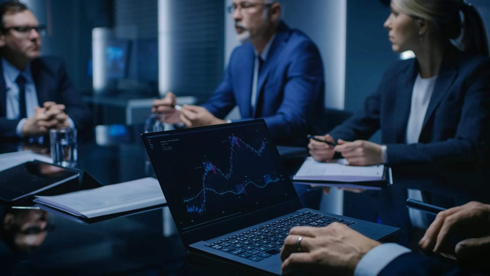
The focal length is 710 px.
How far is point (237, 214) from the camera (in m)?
1.292
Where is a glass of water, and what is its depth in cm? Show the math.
Position in the image: (63, 147)
Edges: (61, 128), (66, 166)
Span in the image = √((66 - 61)² + (166 - 128)²) = 38 px
Real span ≈ 10.2 cm
Depth = focal length × real span / span in the image = 710 × 10.2 / 38 = 190.6 cm
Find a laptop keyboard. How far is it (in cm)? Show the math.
Position in the image: (270, 235)
Edges: (207, 245), (354, 222)
Span in the image = √((354 - 207)² + (245 - 222)²) = 149 px
Real span ≈ 25.8 cm
Depth = focal length × real span / span in the image = 710 × 25.8 / 149 = 122.9 cm
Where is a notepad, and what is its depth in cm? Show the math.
Position in the image: (107, 199)
Edges: (35, 202), (162, 193)
Span in the image = √((162 - 35)² + (202 - 193)²) = 127 px
Real span ≈ 26.2 cm
Depth = focal length × real span / span in the image = 710 × 26.2 / 127 = 146.5 cm
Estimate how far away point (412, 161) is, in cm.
184.4
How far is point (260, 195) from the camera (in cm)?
134.4
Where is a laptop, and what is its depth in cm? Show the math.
Position in the image: (235, 194)
Edges: (141, 135), (378, 239)
Span in the image = √((378 - 141)² + (239 - 135)²) = 259 px
Real span ≈ 46.9 cm
Depth = focal length × real span / span in the image = 710 × 46.9 / 259 = 128.6 cm
